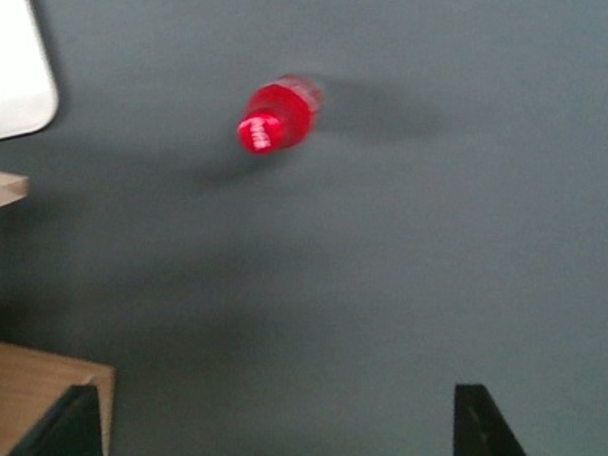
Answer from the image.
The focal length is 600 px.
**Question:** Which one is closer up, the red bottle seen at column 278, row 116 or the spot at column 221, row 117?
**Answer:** red bottle seen at column 278, row 116

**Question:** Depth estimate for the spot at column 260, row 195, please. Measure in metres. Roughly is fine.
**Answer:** 0.59

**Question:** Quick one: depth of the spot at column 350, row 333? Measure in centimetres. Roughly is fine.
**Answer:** 63

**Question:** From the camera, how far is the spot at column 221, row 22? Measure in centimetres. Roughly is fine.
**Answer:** 54

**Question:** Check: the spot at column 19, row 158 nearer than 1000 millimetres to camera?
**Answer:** Yes.

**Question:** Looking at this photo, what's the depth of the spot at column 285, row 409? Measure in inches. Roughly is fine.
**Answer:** 26

